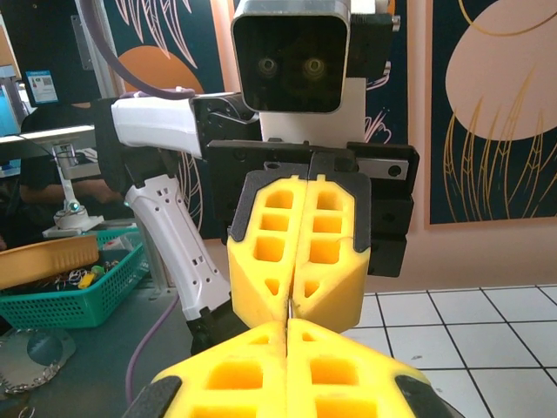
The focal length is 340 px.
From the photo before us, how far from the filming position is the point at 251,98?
148 millimetres

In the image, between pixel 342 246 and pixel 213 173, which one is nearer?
pixel 342 246

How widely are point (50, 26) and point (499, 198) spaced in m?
1.017

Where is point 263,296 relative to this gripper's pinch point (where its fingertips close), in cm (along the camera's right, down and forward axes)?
(-0.7, -0.8, 1.5)

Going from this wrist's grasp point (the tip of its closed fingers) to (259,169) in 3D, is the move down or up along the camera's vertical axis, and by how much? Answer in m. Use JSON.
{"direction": "up", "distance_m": 0.055}

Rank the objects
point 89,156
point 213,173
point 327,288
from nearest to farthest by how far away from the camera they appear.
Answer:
point 327,288 → point 213,173 → point 89,156

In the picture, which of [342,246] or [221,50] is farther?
[221,50]

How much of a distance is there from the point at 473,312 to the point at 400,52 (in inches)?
19.19

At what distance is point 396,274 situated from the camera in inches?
7.17

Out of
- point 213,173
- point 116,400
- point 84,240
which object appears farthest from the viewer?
point 84,240

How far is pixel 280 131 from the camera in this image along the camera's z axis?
181 millimetres

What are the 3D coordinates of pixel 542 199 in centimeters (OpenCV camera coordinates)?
(52.7, -2.5, 67.8)

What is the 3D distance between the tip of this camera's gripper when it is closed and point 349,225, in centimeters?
5.1

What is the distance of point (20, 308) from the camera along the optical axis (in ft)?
2.230

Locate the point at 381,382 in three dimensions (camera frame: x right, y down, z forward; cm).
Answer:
(1.8, 3.0, 6.1)

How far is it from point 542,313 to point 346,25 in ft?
2.215

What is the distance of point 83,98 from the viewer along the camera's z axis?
31.91 inches

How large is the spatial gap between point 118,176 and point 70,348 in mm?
423

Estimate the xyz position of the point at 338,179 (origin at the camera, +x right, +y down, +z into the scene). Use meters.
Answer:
(0.025, -0.014, 0.143)

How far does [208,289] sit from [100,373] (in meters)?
0.304

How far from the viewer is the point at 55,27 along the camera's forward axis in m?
0.745

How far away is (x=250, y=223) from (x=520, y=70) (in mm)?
706

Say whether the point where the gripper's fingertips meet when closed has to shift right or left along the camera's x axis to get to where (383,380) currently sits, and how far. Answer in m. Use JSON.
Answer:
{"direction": "right", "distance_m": 0.017}

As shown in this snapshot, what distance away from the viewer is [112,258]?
0.851 m

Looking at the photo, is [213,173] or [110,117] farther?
[110,117]

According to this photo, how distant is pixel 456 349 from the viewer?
0.534 meters

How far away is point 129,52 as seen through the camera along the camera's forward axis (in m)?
0.684
